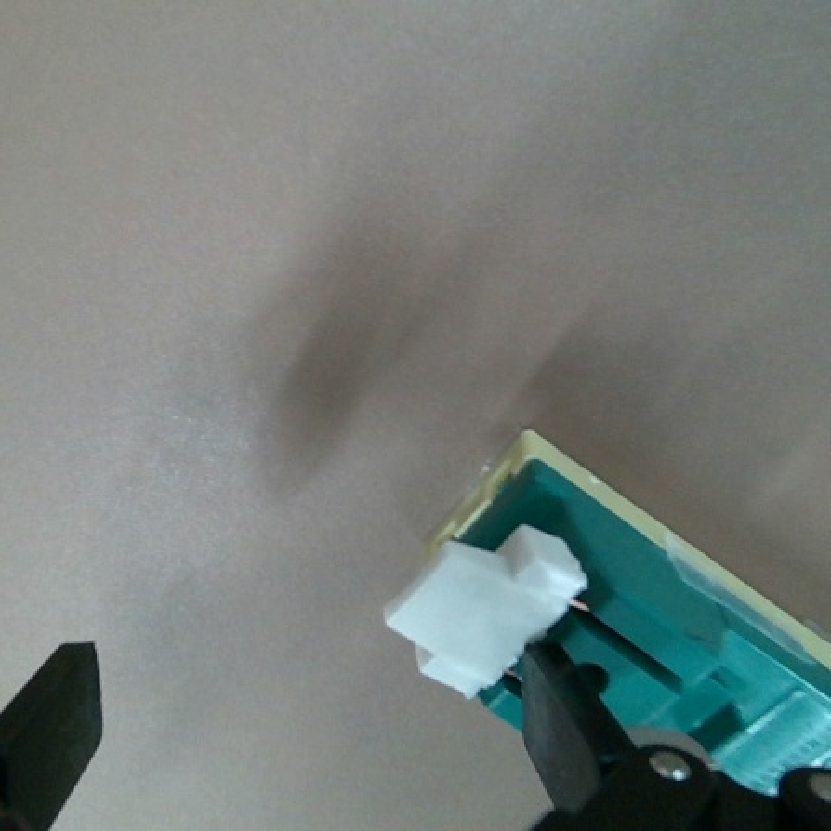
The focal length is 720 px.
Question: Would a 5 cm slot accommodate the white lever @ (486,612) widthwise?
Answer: yes

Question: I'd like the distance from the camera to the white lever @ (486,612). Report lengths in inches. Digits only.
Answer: 5.7

